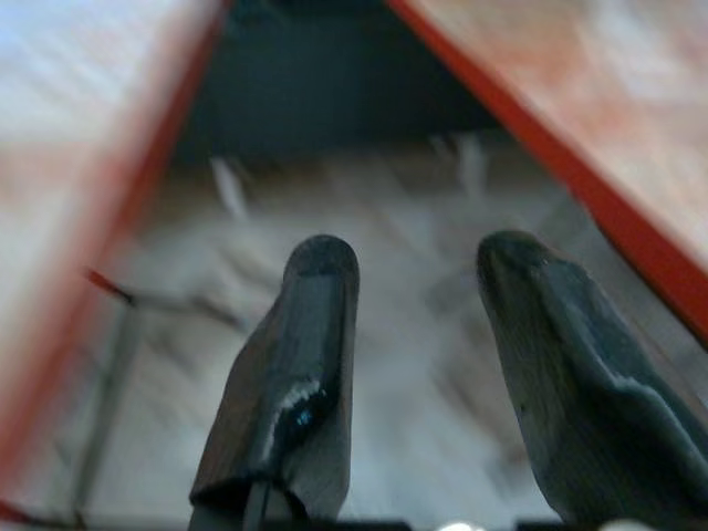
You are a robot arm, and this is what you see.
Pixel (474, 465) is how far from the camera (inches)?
31.0 in or so.
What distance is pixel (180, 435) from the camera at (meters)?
Approximately 0.826 m.
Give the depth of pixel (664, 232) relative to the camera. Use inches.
It's about 6.5 in away.
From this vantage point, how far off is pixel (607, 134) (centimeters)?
The camera is 19.7 cm from pixel (607, 134).
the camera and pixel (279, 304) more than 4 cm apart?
yes
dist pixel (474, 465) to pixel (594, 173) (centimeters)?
The distance is about 72.7 cm.
